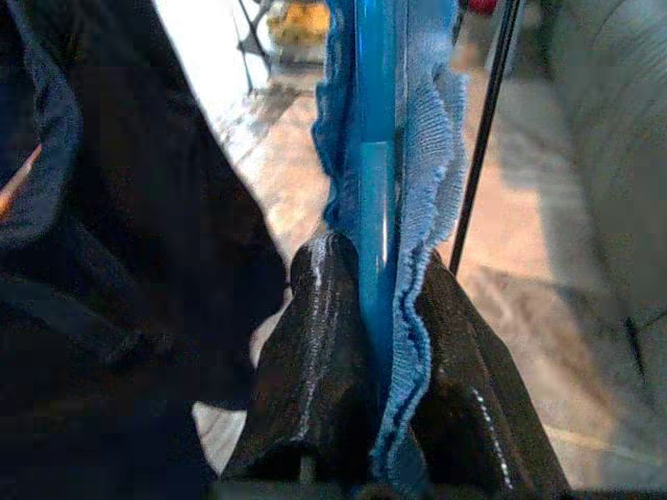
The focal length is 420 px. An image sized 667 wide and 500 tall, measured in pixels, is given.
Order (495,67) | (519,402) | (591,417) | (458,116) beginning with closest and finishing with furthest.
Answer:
1. (519,402)
2. (458,116)
3. (495,67)
4. (591,417)

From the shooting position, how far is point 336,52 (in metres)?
0.10

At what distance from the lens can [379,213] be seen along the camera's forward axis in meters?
0.08

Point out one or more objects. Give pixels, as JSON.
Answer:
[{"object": "blue hanger", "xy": [372, 156]}]

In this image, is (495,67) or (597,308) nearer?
(495,67)

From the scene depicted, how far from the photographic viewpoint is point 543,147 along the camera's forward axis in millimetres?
1057

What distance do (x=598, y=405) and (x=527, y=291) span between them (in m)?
0.23

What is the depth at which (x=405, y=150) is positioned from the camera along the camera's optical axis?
0.08m

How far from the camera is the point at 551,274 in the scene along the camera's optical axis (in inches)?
34.48

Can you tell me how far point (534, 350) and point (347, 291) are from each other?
840 millimetres

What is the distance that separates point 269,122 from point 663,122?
868 millimetres

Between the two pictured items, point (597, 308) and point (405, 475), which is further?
point (597, 308)

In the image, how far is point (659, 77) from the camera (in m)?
0.67

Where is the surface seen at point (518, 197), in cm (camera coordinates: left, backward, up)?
(-43.1, -97.8, 11.6)

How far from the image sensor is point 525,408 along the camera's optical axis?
0.198ft

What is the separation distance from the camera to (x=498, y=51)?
0.56 metres

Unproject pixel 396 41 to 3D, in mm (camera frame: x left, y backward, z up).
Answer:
(-13, -88, 43)
